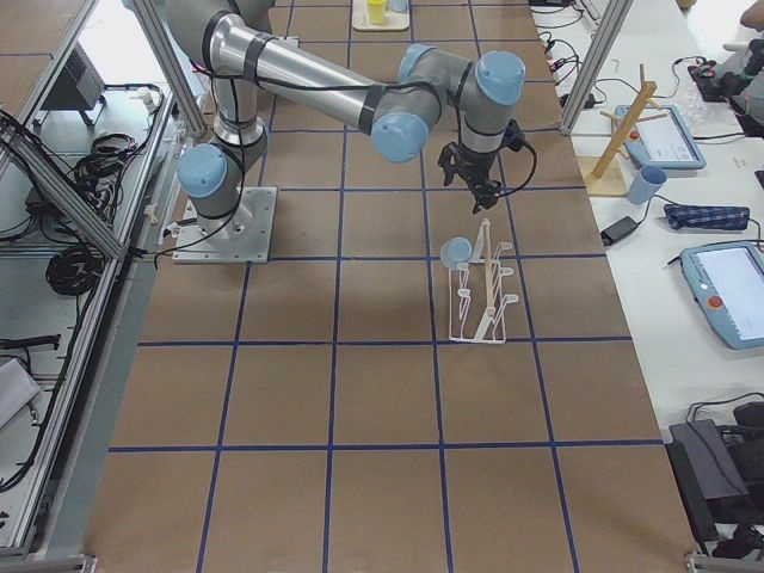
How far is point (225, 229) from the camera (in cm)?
115.6
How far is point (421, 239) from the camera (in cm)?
120.9
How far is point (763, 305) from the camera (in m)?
1.160
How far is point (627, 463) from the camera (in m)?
0.924
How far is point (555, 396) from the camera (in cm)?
99.3
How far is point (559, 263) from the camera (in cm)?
116.2
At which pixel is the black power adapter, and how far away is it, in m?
(628, 223), 1.304 m
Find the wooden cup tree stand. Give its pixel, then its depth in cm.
(610, 176), 140.0 cm
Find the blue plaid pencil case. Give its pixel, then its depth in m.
(682, 217), 1.302 m
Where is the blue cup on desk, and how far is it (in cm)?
(648, 179), 129.6 cm
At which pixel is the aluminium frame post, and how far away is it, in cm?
(612, 23), 110.0 cm
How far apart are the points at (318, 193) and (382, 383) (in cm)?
59.7
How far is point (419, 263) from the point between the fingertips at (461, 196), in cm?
26.9
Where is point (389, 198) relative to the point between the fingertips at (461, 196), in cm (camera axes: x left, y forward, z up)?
14.9, 33.0, 5.5
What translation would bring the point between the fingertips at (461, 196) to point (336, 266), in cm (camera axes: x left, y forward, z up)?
29.3, 21.6, -14.6
